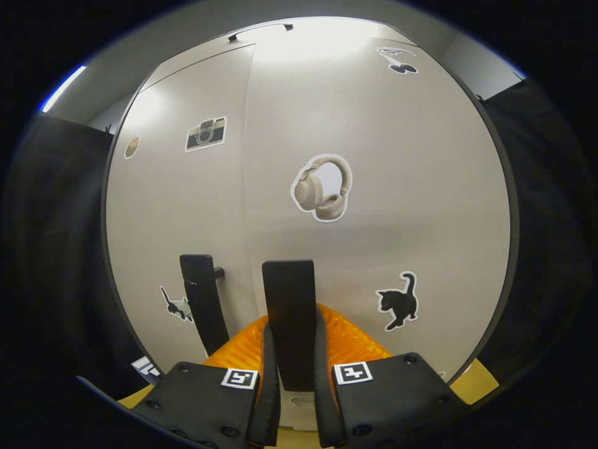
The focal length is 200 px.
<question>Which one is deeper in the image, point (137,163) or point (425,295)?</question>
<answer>point (137,163)</answer>
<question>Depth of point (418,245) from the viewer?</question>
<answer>13.3 centimetres</answer>
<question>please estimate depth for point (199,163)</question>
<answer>17.0 centimetres</answer>
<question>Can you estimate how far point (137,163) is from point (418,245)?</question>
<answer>32.6 centimetres</answer>
